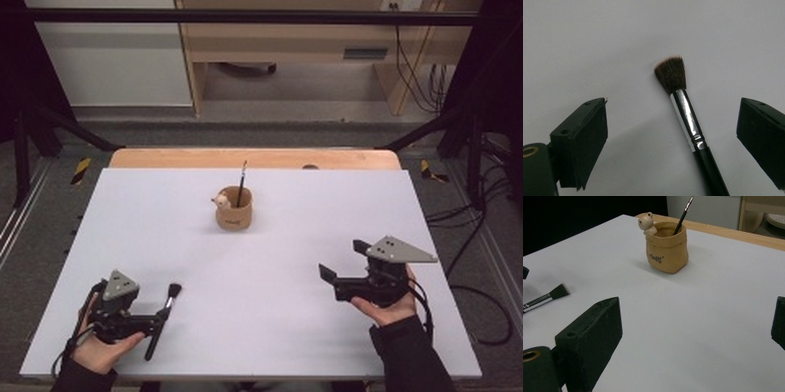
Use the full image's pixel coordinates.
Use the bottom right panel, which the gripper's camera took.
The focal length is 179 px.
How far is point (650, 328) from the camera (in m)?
0.253
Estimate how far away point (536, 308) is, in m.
0.307
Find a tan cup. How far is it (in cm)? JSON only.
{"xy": [666, 251], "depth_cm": 31.5}
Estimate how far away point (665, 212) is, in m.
1.550
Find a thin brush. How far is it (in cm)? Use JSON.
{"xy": [683, 215], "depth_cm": 33.2}
